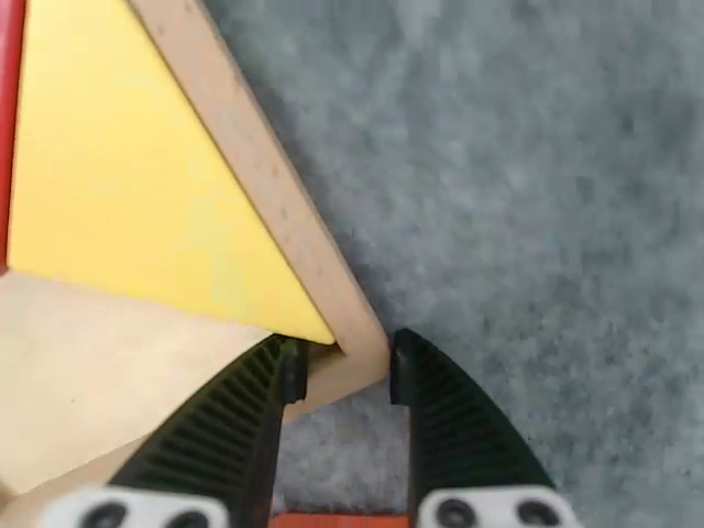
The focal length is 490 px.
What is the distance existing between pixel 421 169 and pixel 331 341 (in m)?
0.044

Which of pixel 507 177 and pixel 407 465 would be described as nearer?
pixel 507 177

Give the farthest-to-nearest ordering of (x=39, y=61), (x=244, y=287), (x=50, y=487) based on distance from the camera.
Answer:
(x=50, y=487) > (x=244, y=287) > (x=39, y=61)

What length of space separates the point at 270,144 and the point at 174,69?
0.78 inches

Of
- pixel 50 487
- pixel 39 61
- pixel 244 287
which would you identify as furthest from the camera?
pixel 50 487

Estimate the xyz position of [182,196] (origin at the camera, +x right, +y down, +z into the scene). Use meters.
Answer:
(-0.034, -0.013, 0.095)

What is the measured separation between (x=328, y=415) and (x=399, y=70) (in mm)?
87

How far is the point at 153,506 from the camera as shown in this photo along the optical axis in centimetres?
7.2

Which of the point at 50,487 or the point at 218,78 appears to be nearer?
the point at 218,78

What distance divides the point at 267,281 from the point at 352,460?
64 millimetres

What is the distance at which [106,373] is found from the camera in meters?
0.120

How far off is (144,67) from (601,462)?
15.6cm

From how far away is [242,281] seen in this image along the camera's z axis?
0.104 m

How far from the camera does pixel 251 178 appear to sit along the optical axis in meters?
0.094

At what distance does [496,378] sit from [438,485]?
0.058 metres

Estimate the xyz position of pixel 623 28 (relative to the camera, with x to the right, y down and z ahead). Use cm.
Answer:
(5.3, -4.8, 10.1)

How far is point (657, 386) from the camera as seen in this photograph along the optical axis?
139mm

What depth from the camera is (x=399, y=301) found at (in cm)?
12.1

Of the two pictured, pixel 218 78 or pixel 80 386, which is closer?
pixel 218 78

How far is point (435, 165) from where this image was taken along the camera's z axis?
0.109m

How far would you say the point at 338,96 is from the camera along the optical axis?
10.1cm

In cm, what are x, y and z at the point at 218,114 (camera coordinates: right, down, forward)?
(-2.6, -2.7, 8.9)

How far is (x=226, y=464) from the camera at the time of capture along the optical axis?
83mm
